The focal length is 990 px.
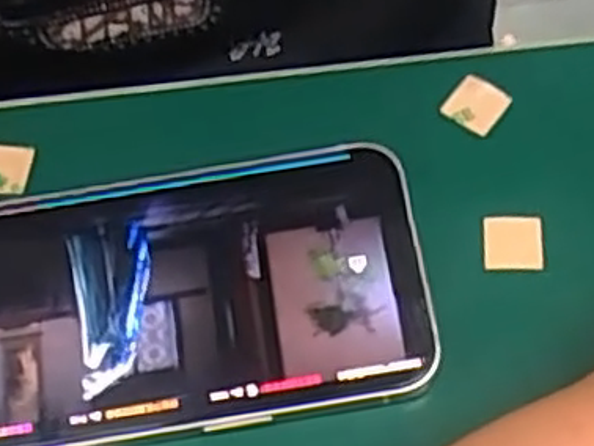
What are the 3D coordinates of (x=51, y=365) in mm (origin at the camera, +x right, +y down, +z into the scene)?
(-62, 36, 248)

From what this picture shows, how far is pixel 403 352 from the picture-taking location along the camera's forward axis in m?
0.241

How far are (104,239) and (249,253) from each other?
39 mm

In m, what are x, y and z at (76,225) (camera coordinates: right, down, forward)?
(-0.059, 0.001, 0.265)

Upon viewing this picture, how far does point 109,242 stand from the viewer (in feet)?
0.859

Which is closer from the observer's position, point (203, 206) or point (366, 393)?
point (366, 393)

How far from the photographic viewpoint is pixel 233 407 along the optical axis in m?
0.240

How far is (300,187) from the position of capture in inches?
10.43

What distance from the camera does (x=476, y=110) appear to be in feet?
0.927

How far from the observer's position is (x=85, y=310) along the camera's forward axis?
25.4 centimetres

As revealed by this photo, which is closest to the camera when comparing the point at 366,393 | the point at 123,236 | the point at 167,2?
the point at 366,393

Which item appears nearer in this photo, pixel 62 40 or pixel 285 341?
pixel 285 341

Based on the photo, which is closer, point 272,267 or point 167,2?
point 272,267

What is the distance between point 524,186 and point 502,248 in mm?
21

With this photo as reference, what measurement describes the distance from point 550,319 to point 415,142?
0.067 m

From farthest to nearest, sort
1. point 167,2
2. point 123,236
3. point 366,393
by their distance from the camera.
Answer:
1. point 167,2
2. point 123,236
3. point 366,393

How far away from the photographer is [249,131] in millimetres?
293

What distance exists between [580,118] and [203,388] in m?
0.134

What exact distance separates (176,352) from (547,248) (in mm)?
101

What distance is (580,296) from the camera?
0.812ft

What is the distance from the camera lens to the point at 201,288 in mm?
254

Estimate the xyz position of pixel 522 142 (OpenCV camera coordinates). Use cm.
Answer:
(6.5, -2.3, 28.3)

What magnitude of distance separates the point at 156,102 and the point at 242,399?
0.100 meters
